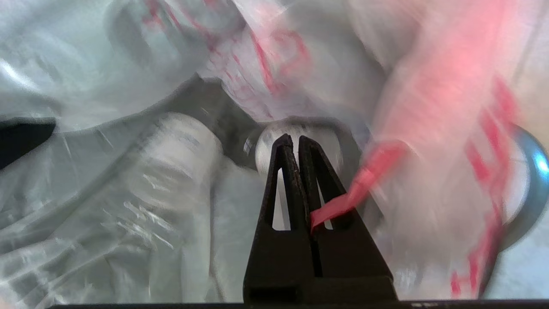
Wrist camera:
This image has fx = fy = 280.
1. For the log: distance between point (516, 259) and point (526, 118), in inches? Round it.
9
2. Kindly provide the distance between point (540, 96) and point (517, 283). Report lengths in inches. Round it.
12
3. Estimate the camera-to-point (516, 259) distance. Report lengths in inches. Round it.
17
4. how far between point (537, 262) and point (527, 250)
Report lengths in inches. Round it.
1
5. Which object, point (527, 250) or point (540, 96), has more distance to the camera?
point (527, 250)
